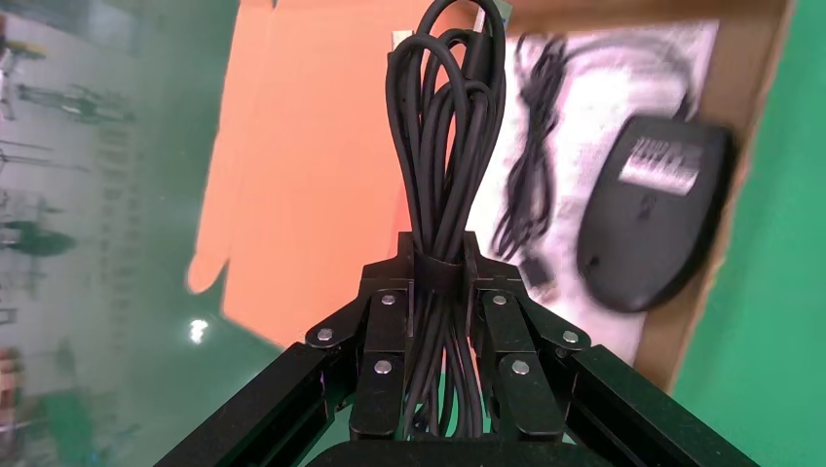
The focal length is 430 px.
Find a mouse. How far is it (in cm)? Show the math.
Location: (654, 215)
Opposite edges: (618, 311), (685, 121)
Size in the image = √((685 - 618)² + (311 - 121)²) = 201 px
Physical size ≈ 10.2 cm
Distance = focal length · physical size / size in the image = 430 · 10.2 / 201 = 21.8 cm
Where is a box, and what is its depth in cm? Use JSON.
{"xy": [750, 117], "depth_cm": 19.7}
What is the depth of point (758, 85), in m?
0.195
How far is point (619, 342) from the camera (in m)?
0.235
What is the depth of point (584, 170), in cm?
24.3
